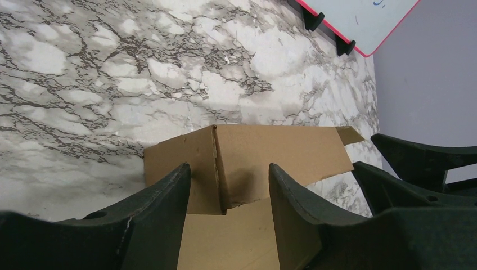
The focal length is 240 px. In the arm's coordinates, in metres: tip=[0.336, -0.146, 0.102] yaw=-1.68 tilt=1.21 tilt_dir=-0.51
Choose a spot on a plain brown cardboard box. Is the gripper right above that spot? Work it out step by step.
Plain brown cardboard box: at (229, 152)
Going straight down, the gripper lands at: (228, 168)
Error right in the image ≈ -0.003 m
Error up in the image ≈ 0.010 m
Image right, in the arm's axes = (cos(yaw), sin(yaw)) = (cos(-1.68), sin(-1.68)) = (-0.109, -0.994)
Image up, in the arm's axes = (-sin(yaw), cos(yaw)) = (0.994, -0.109)
Move = error right * image right + error up * image up = -0.003 * (-0.109, -0.994) + 0.010 * (0.994, -0.109) = (0.010, 0.002) m
Goal = tip + move = (0.336, -0.146) + (0.010, 0.002) = (0.346, -0.144) m
Length of the move = sqrt(0.010^2 + 0.002^2) = 0.010 m
Lined up (within 0.02 m)? 0.010 < 0.02, so yes
